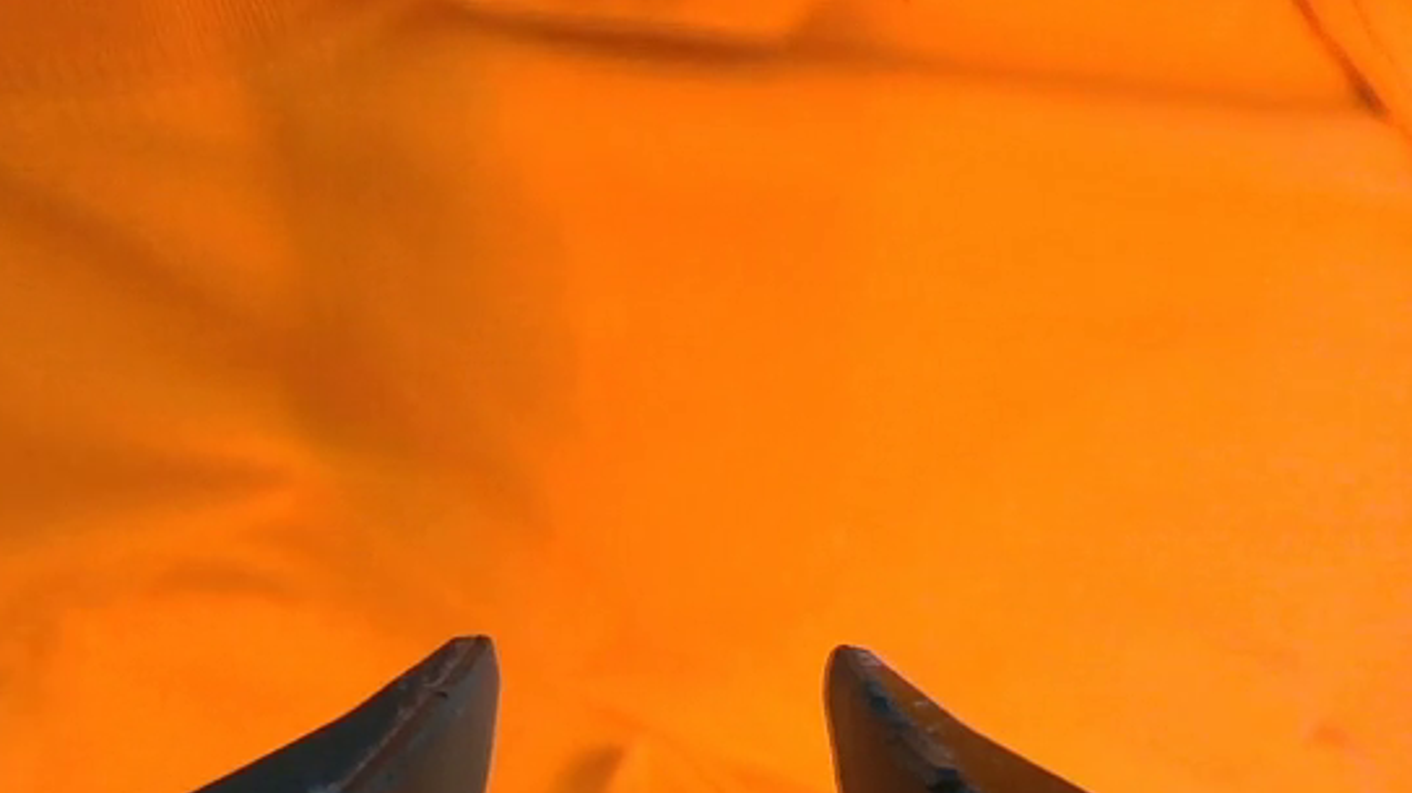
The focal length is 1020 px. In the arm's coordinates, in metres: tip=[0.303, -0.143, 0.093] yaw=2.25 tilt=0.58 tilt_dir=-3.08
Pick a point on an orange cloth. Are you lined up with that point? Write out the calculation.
Orange cloth: pixel (677, 297)
Spot straight below the gripper: (535, 489)
Offset right in the image ≈ 0.031 m
Offset up in the image ≈ 0.039 m
Image right, in the arm's axes = (cos(yaw), sin(yaw)) = (cos(2.25), sin(2.25)) = (-0.628, 0.778)
Image up, in the arm's axes = (-sin(yaw), cos(yaw)) = (-0.778, -0.628)
Move = offset right × image right + offset up × image up = 0.031 × (-0.628, 0.778) + 0.039 × (-0.778, -0.628) = (-0.050, 0.000) m
New position = tip + move = (0.303, -0.143) + (-0.050, 0.000) = (0.253, -0.143) m
Length of the move = √((-0.050)² + 0.000²) = 0.050 m
Lined up (within 0.02 m)? 0.050 ≥ 0.02, so no
